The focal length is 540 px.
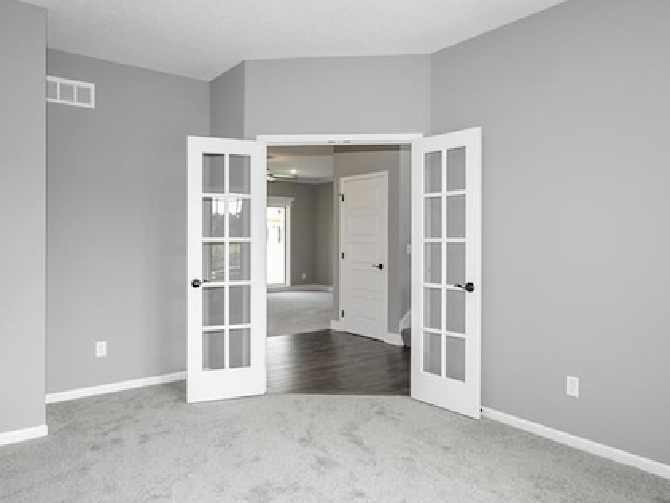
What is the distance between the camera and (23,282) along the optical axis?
3365 millimetres

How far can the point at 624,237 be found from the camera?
3.12m

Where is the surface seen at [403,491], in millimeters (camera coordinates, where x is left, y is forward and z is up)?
(-345, 2676, -1213)

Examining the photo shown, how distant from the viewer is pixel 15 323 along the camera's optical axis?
334 cm

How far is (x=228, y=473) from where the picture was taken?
287cm

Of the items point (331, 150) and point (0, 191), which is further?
point (331, 150)

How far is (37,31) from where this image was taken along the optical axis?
3463 mm

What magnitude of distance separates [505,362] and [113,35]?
12.1 ft

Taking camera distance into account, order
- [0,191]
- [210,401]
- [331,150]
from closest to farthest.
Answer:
[0,191] < [210,401] < [331,150]

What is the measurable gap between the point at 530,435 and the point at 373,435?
3.42 feet

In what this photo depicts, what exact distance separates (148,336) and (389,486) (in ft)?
9.09

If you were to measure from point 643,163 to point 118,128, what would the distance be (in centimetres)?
387

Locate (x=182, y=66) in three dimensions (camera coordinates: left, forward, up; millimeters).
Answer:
(1319, 4645, 1593)

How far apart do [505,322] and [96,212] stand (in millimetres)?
3320

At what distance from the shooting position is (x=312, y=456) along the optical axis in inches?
122

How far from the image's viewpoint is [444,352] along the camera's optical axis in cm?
408

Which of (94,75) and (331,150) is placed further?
(331,150)

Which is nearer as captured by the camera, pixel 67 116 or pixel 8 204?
pixel 8 204

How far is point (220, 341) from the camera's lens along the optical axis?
429 cm

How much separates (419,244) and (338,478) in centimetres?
204

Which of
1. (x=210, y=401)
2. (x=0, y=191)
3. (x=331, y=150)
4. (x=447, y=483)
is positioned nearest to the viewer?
(x=447, y=483)

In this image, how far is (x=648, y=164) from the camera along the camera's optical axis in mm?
3007

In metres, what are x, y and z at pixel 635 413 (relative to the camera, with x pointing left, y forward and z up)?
(-1.71, 3.03, -0.92)
